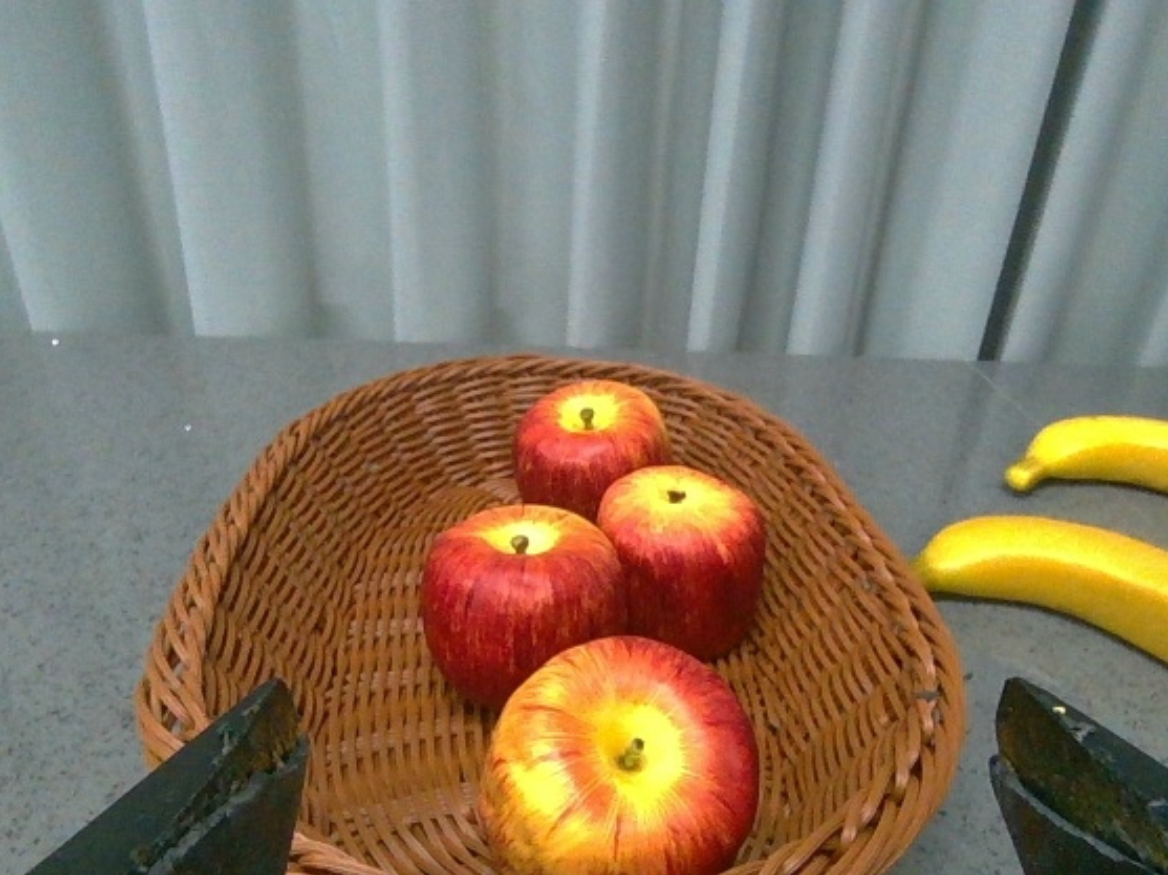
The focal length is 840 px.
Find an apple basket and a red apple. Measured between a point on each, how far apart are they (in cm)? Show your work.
Apple basket: pixel (298, 586), depth ≈ 32.1 cm
Red apple: pixel (592, 431), depth ≈ 35.2 cm
Offset in the image plane ≈ 13.0 cm
Depth offset = 35.2 − 32.1 = 3.1 cm
Total distance = √(offset in the image plane² + depth offset²) = √(13.0² + 3.1²) = 13.4 cm
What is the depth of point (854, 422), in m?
0.56
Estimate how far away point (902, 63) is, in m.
0.60
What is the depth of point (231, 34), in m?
0.58
